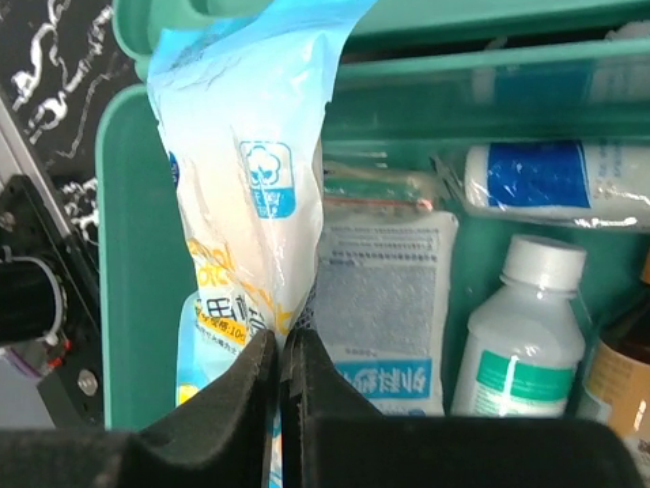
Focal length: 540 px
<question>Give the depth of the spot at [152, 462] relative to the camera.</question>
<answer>1.5 inches.</answer>
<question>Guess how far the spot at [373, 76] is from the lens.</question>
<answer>5.7 inches.</answer>
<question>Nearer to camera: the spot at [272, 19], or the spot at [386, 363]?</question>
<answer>The spot at [272, 19].</answer>
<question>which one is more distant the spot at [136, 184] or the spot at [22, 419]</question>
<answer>The spot at [22, 419].</answer>
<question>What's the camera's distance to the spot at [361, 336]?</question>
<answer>9.0 inches.</answer>
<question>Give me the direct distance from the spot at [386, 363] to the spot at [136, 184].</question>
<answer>4.9 inches.</answer>
